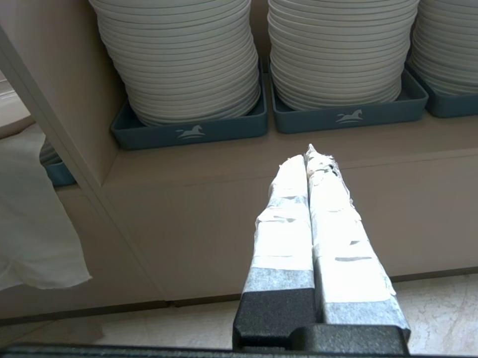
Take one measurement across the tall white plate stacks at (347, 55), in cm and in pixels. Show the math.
True span: about 21.9 cm
Edges: (270, 55), (406, 55)
Span in pixels = 406 - 270 = 136 px
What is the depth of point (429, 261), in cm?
66.4
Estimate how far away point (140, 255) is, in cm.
58.1
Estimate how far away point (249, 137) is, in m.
0.53
